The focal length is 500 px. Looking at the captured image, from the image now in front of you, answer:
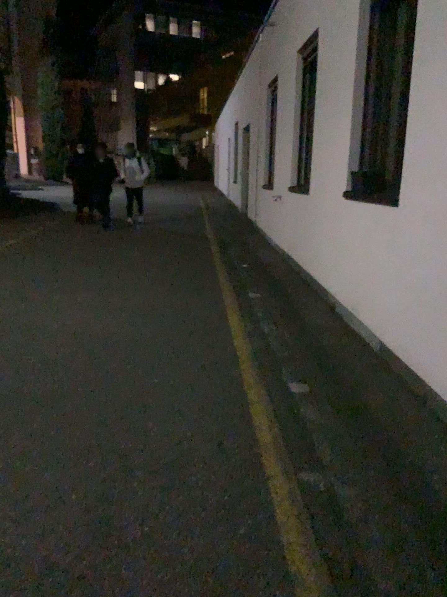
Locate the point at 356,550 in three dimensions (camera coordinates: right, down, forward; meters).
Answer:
(0.50, 0.97, 1.88)

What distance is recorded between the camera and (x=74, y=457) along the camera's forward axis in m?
2.39

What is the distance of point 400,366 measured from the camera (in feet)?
10.4

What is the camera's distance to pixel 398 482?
222 centimetres

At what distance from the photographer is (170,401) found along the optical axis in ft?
9.88

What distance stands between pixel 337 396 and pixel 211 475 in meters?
1.07

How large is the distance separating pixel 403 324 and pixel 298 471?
4.04 feet

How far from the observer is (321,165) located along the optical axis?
4840 mm

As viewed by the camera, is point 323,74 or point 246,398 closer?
point 246,398

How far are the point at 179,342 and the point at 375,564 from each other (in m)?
2.42

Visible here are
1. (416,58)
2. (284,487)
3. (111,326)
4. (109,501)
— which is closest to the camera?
(109,501)

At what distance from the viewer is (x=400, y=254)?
3.12 meters

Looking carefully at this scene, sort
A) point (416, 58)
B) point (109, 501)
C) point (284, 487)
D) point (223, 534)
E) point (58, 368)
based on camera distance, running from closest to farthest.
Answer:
point (223, 534) → point (109, 501) → point (284, 487) → point (416, 58) → point (58, 368)

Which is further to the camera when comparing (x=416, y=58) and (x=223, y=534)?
(x=416, y=58)

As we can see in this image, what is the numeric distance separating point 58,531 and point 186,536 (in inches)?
19.4

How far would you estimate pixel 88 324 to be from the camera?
4.28 metres

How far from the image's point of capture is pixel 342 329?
4.19 m

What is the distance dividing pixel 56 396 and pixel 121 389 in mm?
386

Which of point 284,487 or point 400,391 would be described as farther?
point 400,391

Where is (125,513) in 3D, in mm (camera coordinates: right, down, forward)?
(-394, 899, 2037)

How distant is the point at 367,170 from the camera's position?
4.27m

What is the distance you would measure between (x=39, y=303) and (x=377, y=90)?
11.7 feet

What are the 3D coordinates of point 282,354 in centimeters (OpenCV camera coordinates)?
(44, 47, 375)
